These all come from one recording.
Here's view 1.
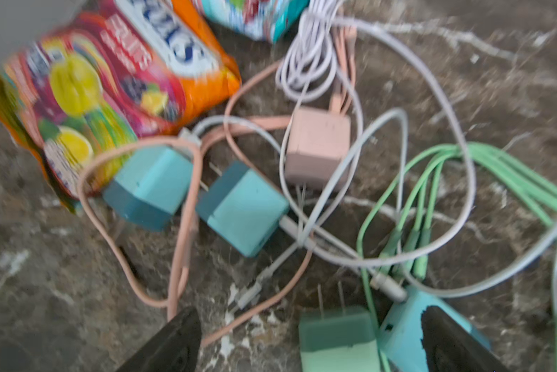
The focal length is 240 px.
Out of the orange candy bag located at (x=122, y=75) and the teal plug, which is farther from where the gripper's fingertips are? orange candy bag
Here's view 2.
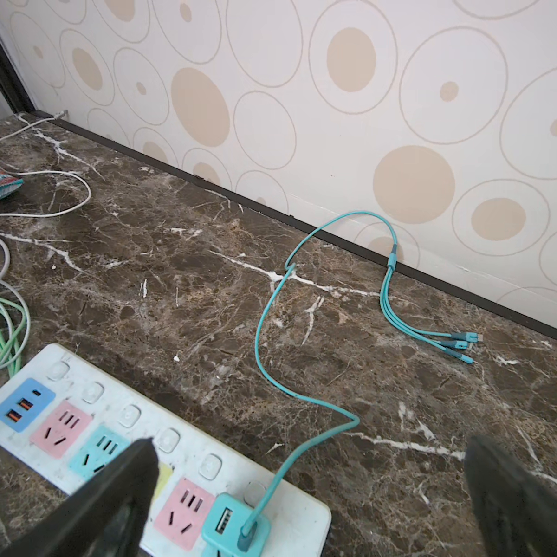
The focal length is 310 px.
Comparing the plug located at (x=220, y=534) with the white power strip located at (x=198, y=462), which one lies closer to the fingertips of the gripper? plug
